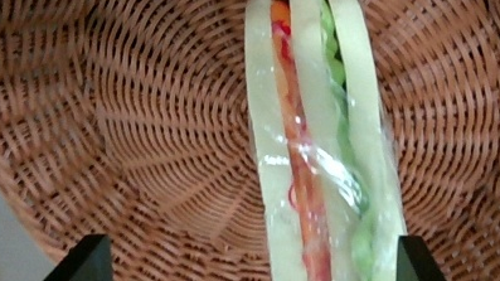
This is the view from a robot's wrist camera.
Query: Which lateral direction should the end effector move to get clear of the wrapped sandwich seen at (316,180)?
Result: Left
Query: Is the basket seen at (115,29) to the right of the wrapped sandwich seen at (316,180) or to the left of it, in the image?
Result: Left
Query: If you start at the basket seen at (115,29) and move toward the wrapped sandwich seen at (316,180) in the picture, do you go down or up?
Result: Down
